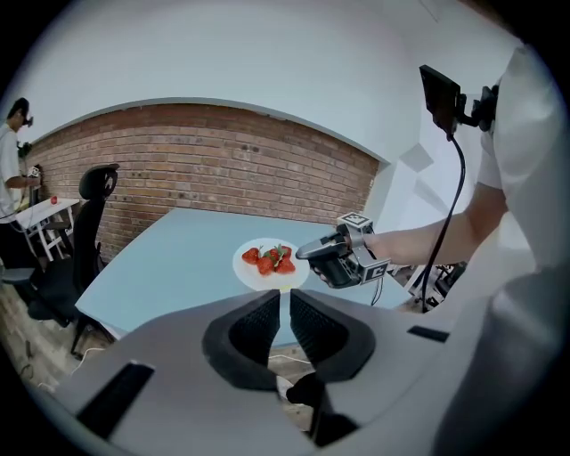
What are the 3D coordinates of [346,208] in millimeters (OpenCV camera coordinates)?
(525, -153, 1096)

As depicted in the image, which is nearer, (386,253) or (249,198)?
(386,253)

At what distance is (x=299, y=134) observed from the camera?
76.5 centimetres

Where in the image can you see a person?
[11, 147]

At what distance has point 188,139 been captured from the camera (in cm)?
61.2

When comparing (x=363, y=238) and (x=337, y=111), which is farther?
(x=337, y=111)

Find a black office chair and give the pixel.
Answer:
(90,223)

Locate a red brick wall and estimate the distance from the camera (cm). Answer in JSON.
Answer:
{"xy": [223, 170], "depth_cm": 75.5}

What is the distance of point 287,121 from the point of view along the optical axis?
71.0 cm

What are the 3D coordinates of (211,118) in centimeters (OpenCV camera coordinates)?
(-42.5, -63.0, 59.6)

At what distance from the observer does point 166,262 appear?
0.37 metres

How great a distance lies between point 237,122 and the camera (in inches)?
25.54

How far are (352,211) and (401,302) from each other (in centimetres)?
84.7

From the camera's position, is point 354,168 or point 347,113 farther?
point 354,168

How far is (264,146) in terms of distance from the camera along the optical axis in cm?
75.2

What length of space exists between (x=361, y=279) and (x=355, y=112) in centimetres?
98.1

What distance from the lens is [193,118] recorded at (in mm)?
564

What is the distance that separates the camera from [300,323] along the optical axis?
0.300 ft

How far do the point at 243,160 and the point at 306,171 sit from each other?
424 millimetres

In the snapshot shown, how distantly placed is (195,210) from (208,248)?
1.452 ft
